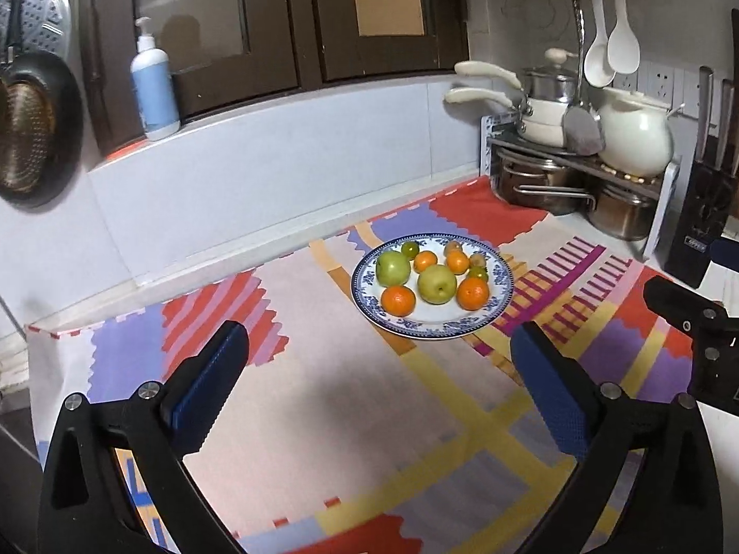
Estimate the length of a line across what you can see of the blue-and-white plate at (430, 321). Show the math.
Actual span: about 21.7 cm
Edges: (351, 286), (513, 286)
Span in pixels = 513 - 351 = 162 px
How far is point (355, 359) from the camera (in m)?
0.333
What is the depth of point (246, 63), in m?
0.429
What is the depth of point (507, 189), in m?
0.601
